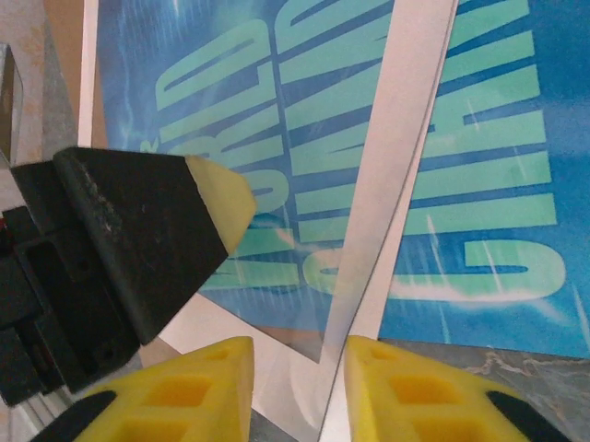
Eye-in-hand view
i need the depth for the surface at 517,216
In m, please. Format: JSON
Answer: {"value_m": 0.125}
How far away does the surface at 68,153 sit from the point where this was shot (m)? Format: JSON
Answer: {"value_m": 0.100}
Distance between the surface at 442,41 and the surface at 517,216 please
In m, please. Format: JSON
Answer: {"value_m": 0.071}
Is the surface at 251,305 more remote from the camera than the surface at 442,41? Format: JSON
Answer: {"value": true}
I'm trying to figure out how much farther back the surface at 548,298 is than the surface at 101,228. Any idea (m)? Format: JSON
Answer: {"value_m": 0.020}
